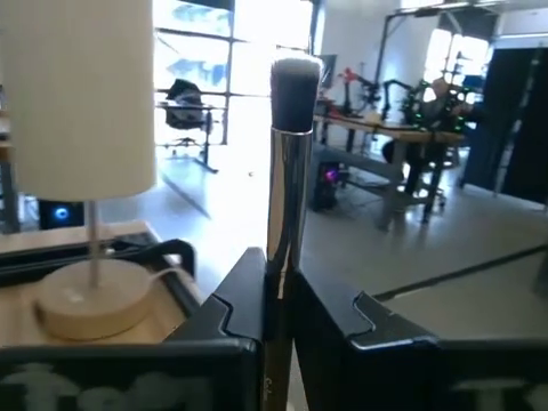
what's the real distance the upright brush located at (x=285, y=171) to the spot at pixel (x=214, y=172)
around 4.41 m
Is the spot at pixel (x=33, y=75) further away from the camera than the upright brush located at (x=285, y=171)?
yes
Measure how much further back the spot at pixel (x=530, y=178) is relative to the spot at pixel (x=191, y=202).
around 0.89 m
